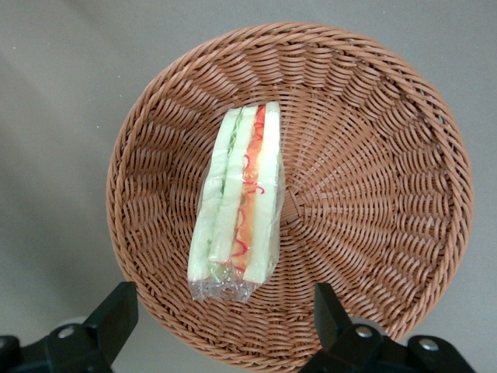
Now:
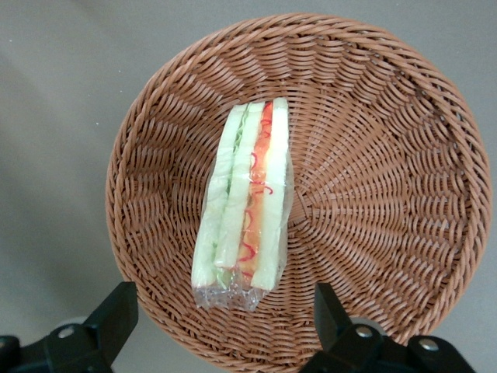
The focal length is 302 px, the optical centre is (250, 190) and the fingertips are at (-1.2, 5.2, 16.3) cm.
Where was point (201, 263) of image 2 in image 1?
[196, 258]
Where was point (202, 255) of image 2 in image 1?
[197, 251]
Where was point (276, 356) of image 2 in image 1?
[271, 349]
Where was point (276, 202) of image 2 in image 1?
[267, 201]
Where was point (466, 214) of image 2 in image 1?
[449, 212]
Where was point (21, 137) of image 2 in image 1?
[23, 139]
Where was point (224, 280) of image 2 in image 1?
[217, 274]
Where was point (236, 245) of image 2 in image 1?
[229, 241]
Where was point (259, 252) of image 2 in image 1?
[251, 247]
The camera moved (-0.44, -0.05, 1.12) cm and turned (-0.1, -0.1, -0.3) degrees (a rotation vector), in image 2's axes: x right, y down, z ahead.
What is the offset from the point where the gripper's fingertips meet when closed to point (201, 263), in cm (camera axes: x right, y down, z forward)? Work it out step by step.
Match in image 1: (196, 258)
Lens distortion: small
Corrected for the turn = (196, 258) rotated by (0.1, 0.1, 0.3) degrees = (196, 257)
Shift in y = 257 − 263 = -6 px, too small to triangulate
Estimated depth ≈ 16.7 cm
Right of the camera = (x − centre x) × depth ÷ focal length = (201 − 250) × 16.7 ÷ 302 = -2.7 cm
Down from the camera = (y − centre y) × depth ÷ focal length = (263 − 190) × 16.7 ÷ 302 = 4.0 cm
Offset = (right, down, depth) − fingertips = (-2.7, 4.0, 16.7) − (-1.2, 5.2, 16.3) = (-1.5, -1.2, 0.4) cm
If I closed now, would that point be between the fingertips? maybe
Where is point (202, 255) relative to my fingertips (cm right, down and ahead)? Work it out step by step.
Match in image 1: (197, 251)
Lens distortion: small
Corrected for the turn = (197, 251) rotated by (0.1, 0.1, 0.3) degrees = (197, 250)
Shift in x = 197 − 202 = -5 px, too small to triangulate
Estimated depth ≈ 17.0 cm
Right of the camera = (x − centre x) × depth ÷ focal length = (202 − 250) × 17.0 ÷ 302 = -2.7 cm
Down from the camera = (y − centre y) × depth ÷ focal length = (255 − 190) × 17.0 ÷ 302 = 3.7 cm
Offset = (right, down, depth) − fingertips = (-2.7, 3.7, 17.0) − (-1.2, 5.2, 16.3) = (-1.5, -1.5, 0.7) cm
If I closed now, would that point be between the fingertips? maybe
